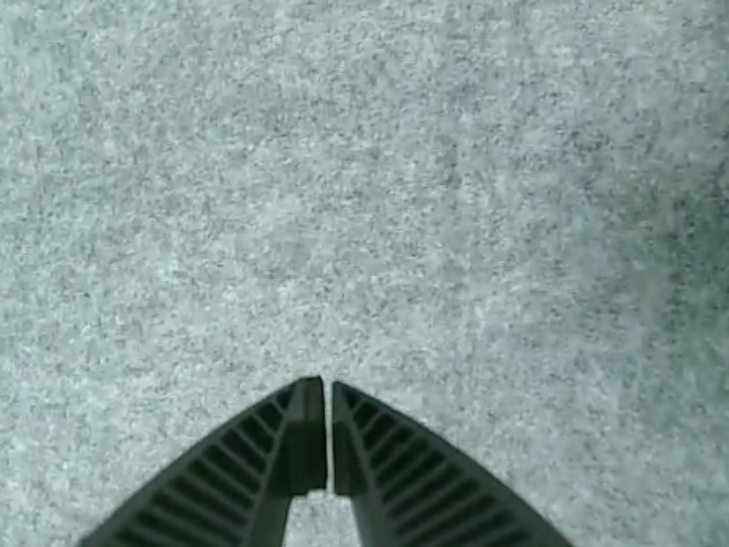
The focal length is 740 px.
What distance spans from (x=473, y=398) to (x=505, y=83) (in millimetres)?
94

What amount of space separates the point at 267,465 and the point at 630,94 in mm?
159

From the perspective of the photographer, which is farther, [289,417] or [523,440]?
[523,440]

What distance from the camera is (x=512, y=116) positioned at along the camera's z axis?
0.219m

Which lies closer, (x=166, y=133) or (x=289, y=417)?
(x=289, y=417)

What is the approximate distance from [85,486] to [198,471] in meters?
0.165

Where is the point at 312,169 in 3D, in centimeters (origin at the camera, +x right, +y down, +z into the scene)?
(-1.6, -3.3, 23.1)

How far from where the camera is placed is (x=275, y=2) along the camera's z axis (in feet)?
0.764

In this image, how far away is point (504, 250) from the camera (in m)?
0.221

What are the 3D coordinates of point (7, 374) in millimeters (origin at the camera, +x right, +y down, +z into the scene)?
(-122, 34, 254)

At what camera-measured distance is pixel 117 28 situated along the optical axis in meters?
0.243

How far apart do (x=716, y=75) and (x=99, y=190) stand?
19.3cm

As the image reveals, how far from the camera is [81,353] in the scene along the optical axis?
249mm

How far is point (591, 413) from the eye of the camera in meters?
0.217

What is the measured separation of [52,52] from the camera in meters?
0.247

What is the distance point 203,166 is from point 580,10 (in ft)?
0.407

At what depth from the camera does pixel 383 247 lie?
227mm

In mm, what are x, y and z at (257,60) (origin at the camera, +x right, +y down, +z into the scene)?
(-34, -68, 234)

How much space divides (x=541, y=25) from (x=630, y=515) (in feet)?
0.474

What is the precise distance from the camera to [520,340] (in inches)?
8.67
